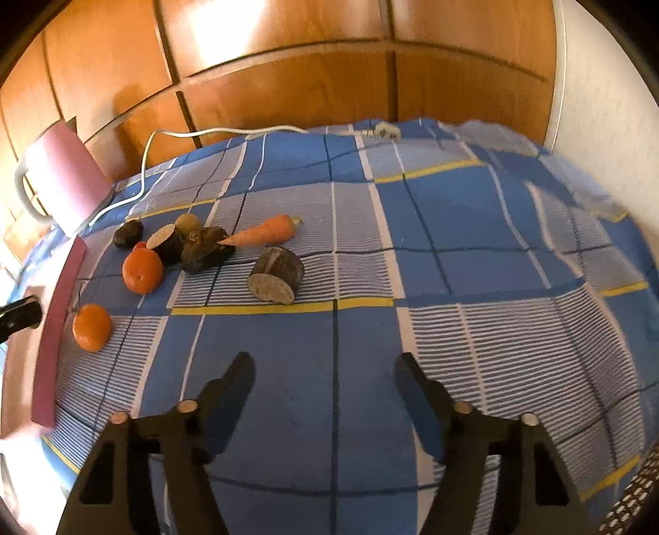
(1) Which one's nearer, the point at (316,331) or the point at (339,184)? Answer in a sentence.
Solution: In the comparison between the point at (316,331) and the point at (339,184), the closer to the camera is the point at (316,331).
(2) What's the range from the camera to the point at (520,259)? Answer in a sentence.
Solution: From the viewpoint of this photo, the point at (520,259) is 16.6 cm away.
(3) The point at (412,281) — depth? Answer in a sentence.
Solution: The camera is separated from the point at (412,281) by 16.6 cm.
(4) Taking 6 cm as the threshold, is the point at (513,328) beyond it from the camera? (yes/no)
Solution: yes
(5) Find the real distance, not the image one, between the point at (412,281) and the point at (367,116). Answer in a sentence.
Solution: A straight line from the point at (412,281) to the point at (367,116) would be 38.6 cm long.
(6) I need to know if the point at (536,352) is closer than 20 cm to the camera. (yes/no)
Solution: yes
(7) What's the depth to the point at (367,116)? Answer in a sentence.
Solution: The photo places the point at (367,116) at a depth of 39.0 cm.
